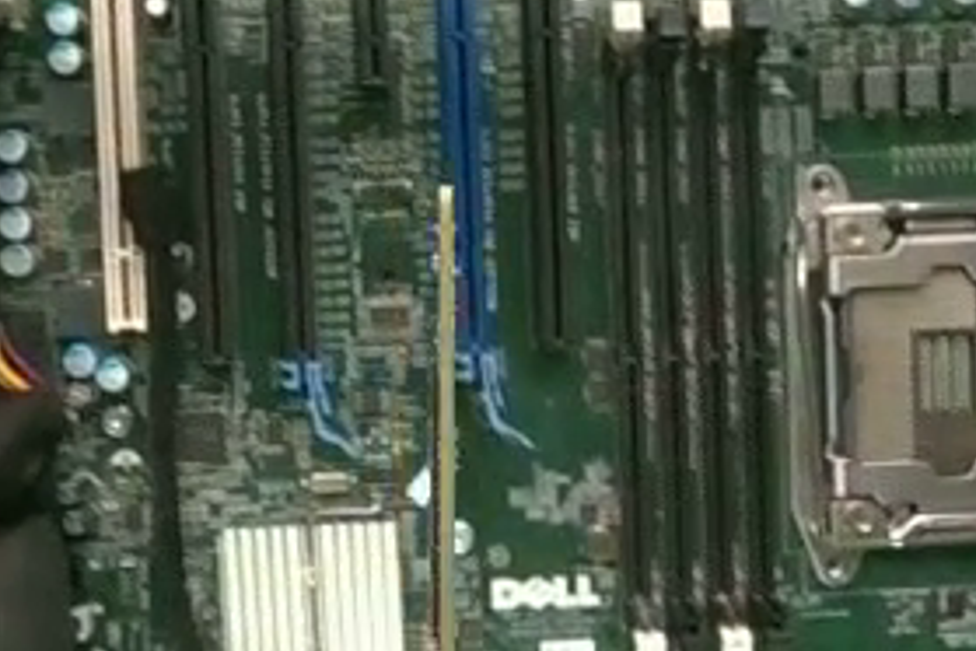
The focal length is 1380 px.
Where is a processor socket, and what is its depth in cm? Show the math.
Pixel: (942, 313)
Endpoints: (939, 204), (950, 543)
Size in the image = sqrt((950 - 939)^2 + (543 - 204)^2) = 339 px
Physical size ≈ 8.3 cm
Distance = focal length * physical size / size in the image = 1380 * 8.3 / 339 = 33.8 cm
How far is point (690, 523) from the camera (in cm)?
33.8
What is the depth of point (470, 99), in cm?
32.7
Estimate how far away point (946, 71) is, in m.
0.332
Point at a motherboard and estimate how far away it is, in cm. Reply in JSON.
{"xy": [841, 99], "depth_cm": 33.0}
